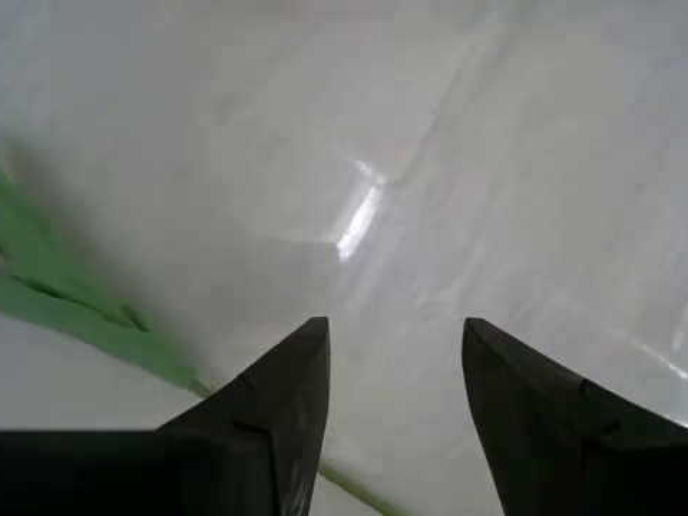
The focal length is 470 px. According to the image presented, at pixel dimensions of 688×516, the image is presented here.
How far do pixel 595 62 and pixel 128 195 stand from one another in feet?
0.702

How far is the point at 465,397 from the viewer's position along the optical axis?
0.209m

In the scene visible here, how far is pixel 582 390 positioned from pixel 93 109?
16.7 centimetres

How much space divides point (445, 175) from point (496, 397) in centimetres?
13.1

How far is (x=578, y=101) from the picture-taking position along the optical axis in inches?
8.49

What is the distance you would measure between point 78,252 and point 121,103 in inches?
2.10

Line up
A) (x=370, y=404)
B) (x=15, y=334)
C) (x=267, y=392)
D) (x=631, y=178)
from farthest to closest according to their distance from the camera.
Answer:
(x=631, y=178) → (x=370, y=404) → (x=15, y=334) → (x=267, y=392)

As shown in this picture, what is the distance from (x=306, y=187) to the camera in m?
0.182

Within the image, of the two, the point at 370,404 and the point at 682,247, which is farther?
the point at 682,247

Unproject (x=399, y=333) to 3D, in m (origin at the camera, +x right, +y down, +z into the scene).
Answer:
(0.024, 0.032, 0.198)

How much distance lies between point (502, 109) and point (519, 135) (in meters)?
0.014

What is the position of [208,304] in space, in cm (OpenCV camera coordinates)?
(-5.0, 1.7, 17.5)

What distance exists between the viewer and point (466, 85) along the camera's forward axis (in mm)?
199

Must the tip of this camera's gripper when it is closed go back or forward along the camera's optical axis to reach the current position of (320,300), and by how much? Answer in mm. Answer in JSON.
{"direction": "forward", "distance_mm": 78}

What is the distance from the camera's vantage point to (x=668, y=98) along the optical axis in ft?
0.759

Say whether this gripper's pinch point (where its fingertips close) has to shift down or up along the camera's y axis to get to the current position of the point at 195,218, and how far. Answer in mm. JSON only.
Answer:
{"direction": "up", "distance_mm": 34}

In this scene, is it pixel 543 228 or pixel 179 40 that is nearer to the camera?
pixel 179 40

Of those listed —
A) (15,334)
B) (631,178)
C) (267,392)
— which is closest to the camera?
(267,392)

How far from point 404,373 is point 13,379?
0.474ft

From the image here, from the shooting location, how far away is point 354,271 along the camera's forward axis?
0.190 m

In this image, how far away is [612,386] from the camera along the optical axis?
0.770 ft

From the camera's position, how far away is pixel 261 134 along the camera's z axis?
17.6cm

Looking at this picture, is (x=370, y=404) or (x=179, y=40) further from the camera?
(x=370, y=404)

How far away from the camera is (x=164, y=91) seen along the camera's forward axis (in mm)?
165

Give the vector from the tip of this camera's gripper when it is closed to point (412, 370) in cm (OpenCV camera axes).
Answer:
(1.6, 2.9, 9.2)

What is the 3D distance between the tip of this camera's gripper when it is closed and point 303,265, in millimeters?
82

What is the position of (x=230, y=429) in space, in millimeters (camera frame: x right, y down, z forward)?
(-14, 22, 59)
